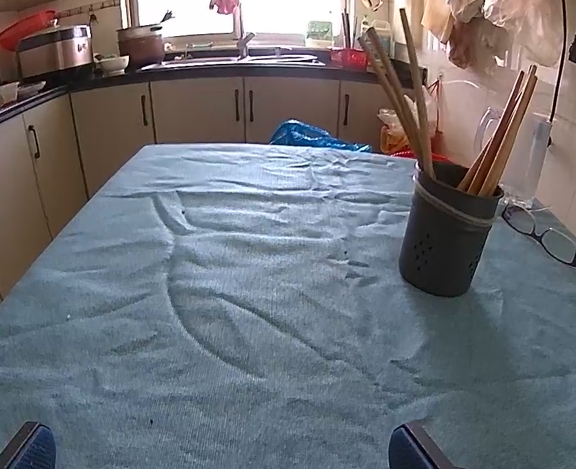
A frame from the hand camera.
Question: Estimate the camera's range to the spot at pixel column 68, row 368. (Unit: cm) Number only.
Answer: 22.5

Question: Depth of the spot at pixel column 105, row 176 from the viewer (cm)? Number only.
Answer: 160.5

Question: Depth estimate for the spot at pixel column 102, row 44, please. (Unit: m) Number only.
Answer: 1.774

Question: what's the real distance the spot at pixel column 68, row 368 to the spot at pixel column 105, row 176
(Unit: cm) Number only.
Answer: 156.4

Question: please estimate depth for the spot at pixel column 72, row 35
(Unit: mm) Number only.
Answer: 1322

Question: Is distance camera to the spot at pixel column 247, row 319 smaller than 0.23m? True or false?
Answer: False.

